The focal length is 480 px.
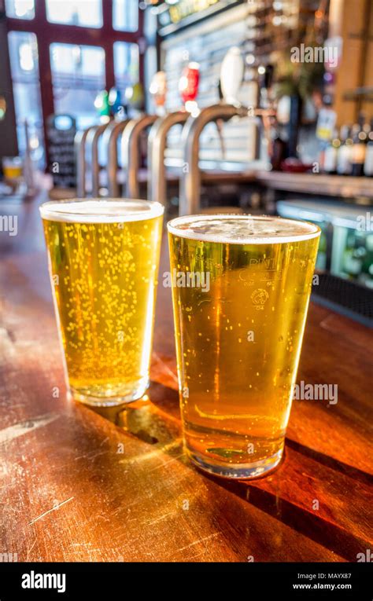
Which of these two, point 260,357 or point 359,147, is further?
point 359,147

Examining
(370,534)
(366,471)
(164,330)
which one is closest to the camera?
(370,534)

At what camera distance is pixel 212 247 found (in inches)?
19.6

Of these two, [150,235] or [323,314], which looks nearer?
[150,235]

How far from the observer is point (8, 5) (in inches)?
391

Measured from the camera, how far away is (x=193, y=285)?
1.73ft

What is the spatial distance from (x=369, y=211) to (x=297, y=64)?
2.47 meters

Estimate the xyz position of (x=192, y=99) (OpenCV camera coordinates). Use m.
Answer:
(0.03, -0.91, 2.17)

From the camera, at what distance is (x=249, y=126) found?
7.37 meters

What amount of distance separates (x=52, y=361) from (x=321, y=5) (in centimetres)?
617

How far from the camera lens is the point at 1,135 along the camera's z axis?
10859 mm

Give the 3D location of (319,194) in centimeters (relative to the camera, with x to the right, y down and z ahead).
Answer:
(138, -110, 496)

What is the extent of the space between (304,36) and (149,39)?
5688mm

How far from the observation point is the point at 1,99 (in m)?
10.2

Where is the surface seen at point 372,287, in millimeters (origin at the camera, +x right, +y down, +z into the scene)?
(509, -34, 1311)

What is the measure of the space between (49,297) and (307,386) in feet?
2.44

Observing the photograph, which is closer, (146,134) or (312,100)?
(146,134)

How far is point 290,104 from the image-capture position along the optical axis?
5.67 m

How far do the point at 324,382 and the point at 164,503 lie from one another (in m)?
0.36

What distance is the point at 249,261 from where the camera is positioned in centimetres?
49

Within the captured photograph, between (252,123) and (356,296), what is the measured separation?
6613mm

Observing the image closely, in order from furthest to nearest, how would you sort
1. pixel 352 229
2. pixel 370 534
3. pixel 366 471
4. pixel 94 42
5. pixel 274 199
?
pixel 94 42, pixel 274 199, pixel 352 229, pixel 366 471, pixel 370 534

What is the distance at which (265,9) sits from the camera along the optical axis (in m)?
6.22
